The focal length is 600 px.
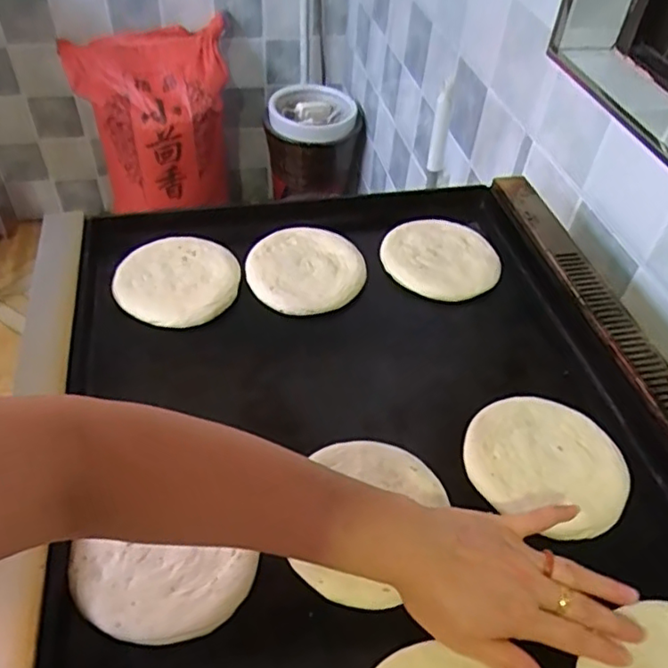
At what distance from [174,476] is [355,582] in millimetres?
179

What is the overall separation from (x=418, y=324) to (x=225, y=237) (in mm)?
245

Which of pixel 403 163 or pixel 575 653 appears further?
pixel 403 163

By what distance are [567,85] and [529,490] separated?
24.16 inches

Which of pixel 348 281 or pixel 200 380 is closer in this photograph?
pixel 200 380

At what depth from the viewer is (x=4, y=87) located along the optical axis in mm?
1715

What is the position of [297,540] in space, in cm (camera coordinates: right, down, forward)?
(-2.1, 12.0, 35.1)

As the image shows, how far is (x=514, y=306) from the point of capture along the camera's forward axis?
0.650m

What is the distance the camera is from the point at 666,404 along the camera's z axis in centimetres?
52.5

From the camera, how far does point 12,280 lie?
1712 millimetres

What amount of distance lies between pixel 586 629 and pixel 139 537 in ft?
0.942

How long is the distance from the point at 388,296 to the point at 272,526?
1.159 ft

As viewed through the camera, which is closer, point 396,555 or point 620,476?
point 396,555

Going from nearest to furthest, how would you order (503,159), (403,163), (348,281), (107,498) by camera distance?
(107,498) < (348,281) < (503,159) < (403,163)

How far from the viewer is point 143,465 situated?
30.8cm

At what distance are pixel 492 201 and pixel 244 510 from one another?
565mm

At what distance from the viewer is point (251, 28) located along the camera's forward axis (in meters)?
1.924

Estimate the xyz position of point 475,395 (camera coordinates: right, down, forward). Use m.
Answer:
(0.137, 0.059, 0.587)

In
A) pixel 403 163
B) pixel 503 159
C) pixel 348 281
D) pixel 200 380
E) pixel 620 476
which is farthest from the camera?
pixel 403 163

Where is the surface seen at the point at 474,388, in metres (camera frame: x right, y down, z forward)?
(0.138, 0.054, 0.593)

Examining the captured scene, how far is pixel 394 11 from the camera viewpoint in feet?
5.345

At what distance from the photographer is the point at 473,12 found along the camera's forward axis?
1090 millimetres

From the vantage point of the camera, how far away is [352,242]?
693 mm
